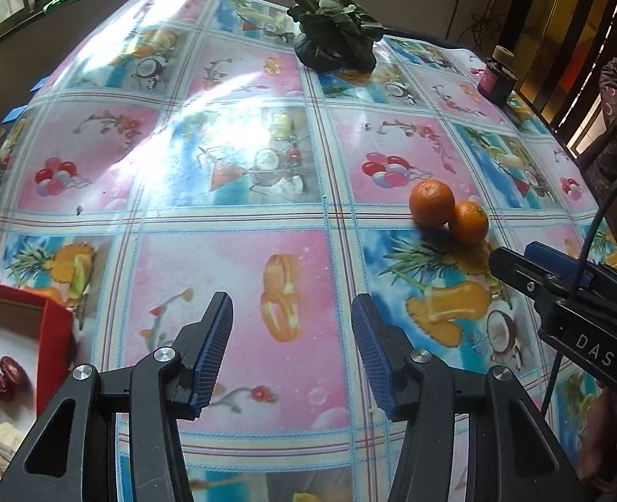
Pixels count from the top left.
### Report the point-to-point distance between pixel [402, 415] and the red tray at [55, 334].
179 millimeters.

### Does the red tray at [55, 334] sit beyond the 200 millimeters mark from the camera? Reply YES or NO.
NO.

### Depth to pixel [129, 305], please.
152 millimeters.

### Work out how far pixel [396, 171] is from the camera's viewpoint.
230 millimeters.

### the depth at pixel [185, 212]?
189 millimeters.

